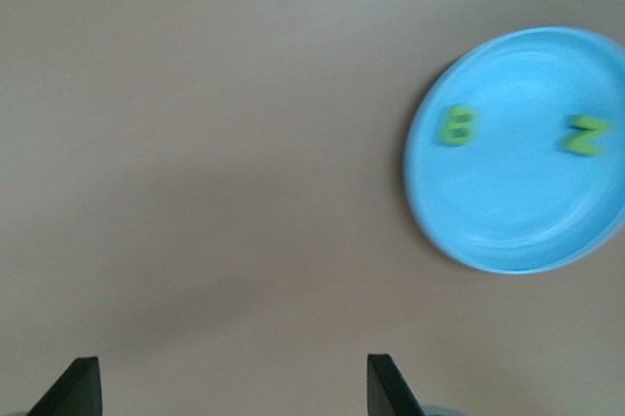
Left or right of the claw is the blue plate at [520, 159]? right
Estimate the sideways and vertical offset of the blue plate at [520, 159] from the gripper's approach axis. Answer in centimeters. right 22.9 and up 6.8
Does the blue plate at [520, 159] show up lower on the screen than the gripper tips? no
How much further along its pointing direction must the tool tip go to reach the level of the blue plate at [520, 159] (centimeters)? 22.2
